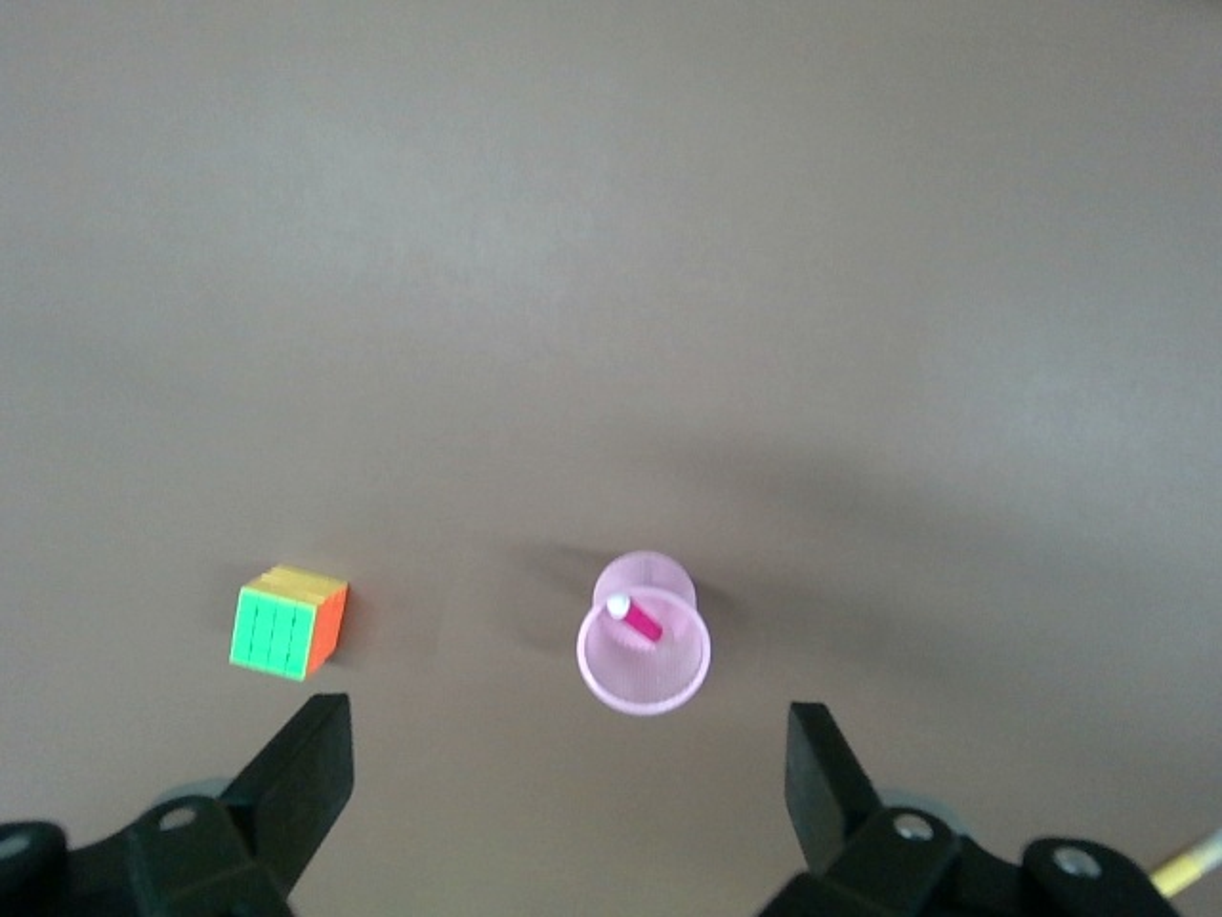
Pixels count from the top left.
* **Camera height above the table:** 22.4 inches
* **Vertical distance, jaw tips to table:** 16.5 inches
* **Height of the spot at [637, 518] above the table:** 0.0 inches
